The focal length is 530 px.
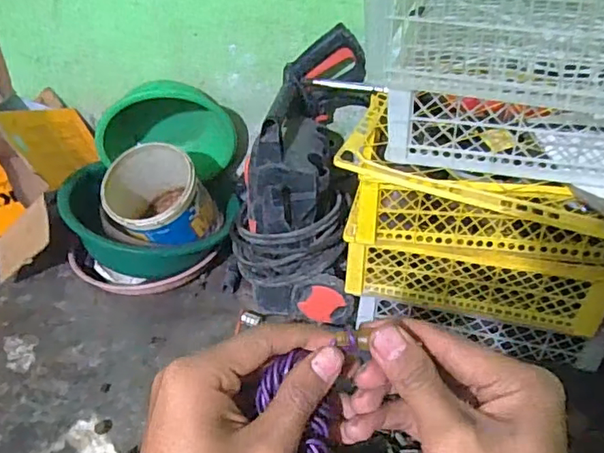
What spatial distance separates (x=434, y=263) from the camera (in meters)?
0.874

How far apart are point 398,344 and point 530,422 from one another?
0.065m

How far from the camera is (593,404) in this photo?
97.6 centimetres

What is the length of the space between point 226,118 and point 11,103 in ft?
1.515

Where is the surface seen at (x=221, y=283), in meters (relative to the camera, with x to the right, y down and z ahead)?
(-0.170, 0.121, 1.128)

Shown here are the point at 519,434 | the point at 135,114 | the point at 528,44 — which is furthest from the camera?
the point at 135,114

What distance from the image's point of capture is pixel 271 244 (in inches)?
37.72

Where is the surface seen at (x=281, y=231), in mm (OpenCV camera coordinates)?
(-36, 8, 935)

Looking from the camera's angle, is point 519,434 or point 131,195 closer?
point 519,434

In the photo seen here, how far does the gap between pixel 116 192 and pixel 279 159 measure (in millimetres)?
362

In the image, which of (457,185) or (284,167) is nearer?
(457,185)

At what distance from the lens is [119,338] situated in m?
0.999

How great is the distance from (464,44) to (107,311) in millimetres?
813

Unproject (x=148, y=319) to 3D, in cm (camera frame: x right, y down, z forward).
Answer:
(-29.8, 17.9, 103.1)

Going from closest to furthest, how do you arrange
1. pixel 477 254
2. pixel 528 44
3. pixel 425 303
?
pixel 528 44 → pixel 477 254 → pixel 425 303

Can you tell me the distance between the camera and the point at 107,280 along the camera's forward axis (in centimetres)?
112.0

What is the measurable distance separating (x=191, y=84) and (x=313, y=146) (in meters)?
0.343

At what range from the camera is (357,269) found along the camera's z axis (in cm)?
89.7

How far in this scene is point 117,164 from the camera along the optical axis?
1.018 meters

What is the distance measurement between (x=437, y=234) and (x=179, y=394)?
0.655m

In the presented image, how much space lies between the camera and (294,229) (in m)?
0.935

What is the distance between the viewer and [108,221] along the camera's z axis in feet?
3.372

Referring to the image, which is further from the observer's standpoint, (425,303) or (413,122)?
(425,303)
